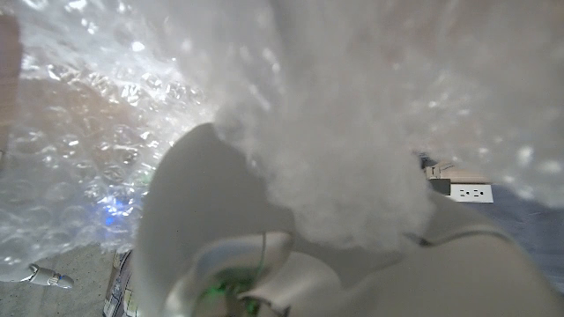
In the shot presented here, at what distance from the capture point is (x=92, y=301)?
2.837 feet
